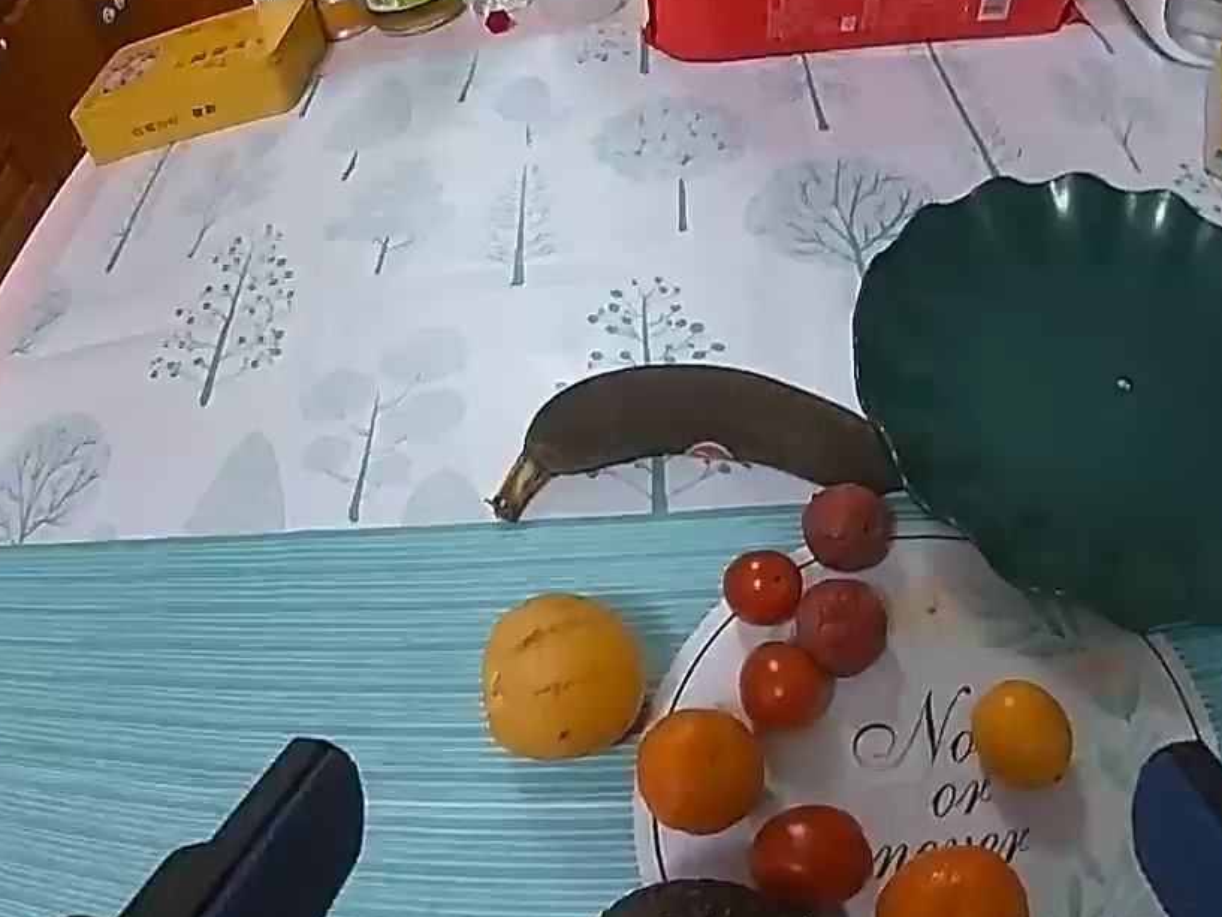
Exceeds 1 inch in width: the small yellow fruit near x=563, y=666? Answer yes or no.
yes
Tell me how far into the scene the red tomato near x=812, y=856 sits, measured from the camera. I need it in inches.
10.1 inches
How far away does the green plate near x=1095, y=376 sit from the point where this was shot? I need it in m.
0.375 metres
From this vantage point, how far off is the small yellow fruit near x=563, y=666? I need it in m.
0.267 metres
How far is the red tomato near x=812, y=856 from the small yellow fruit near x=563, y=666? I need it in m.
0.094 metres
